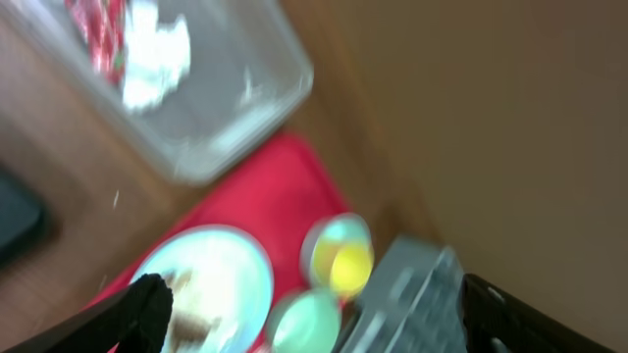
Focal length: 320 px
**Question:** How far must the fingertips go to be at the mint-green bowl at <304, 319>?
[1] 17 in
[2] 2 in
[3] 9 in
[4] 4 in
**Answer:** 1

**Question:** Measure the gap from the fingertips to the red wrapper.
[1] 13 in
[2] 20 in
[3] 31 in
**Answer:** 1

**Question:** how far in front of the tool tip is the plate at <217, 250>, along the approach
[1] 10 in
[2] 17 in
**Answer:** 1

**Question:** The plate at <217, 250>, left of the hand or right of it?
[1] right
[2] left
**Answer:** 2

